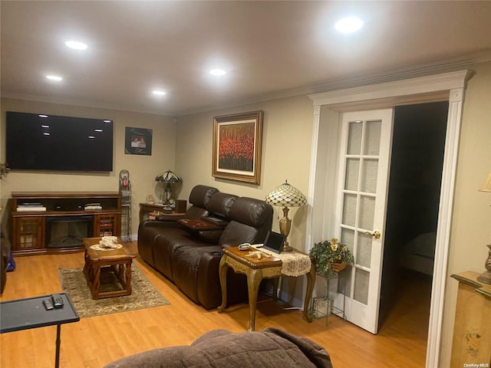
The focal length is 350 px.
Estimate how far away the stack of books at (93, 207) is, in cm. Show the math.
Endpoints: (84, 207), (102, 206)
Real size ≈ 27.6 cm
Size in the image = sqrt((102 - 84)^2 + (207 - 206)^2) = 18 px
Distance = focal length * real size / size in the image = 350 * 27.6 / 18 = 536.7 cm
